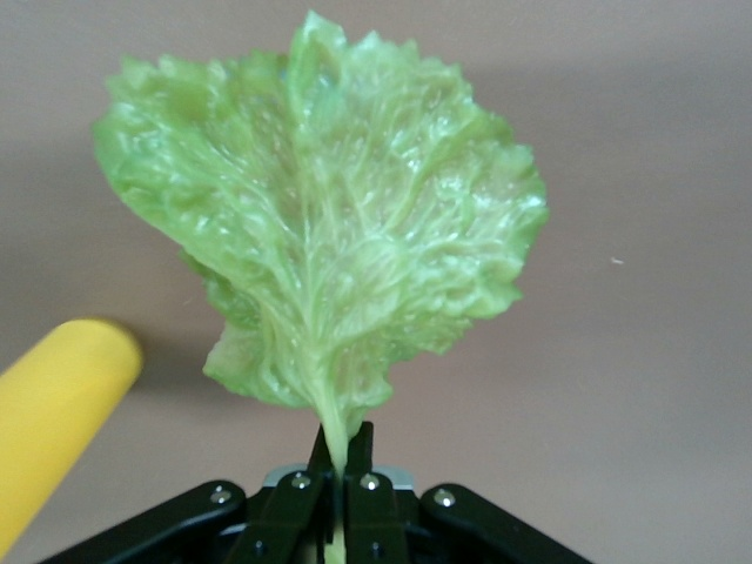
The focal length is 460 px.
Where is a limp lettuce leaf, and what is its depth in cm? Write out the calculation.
Position in the image: (356, 212)
Edge pixels: (175, 57), (451, 343)
Span in the image = sqrt((451 - 175)^2 + (343 - 57)^2) = 397 px
Real span ≈ 11.9 cm
Depth = focal length * real span / span in the image = 460 * 11.9 / 397 = 13.8 cm
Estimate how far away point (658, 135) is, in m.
0.194
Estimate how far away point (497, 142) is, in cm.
13.5
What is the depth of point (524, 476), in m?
0.291
